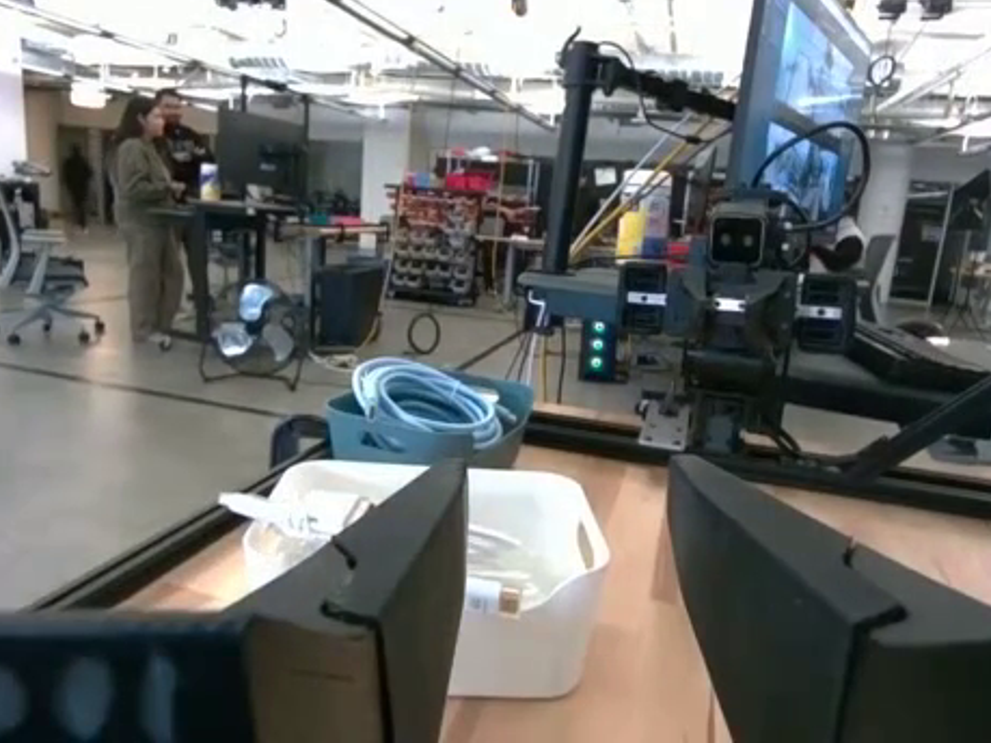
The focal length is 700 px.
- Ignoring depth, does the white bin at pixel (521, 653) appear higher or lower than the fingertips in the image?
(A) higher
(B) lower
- B
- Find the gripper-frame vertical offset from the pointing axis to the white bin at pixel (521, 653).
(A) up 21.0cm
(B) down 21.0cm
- B
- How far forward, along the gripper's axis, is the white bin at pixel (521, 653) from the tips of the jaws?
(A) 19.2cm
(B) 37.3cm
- A
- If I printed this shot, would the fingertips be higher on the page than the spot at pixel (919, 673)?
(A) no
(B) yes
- B
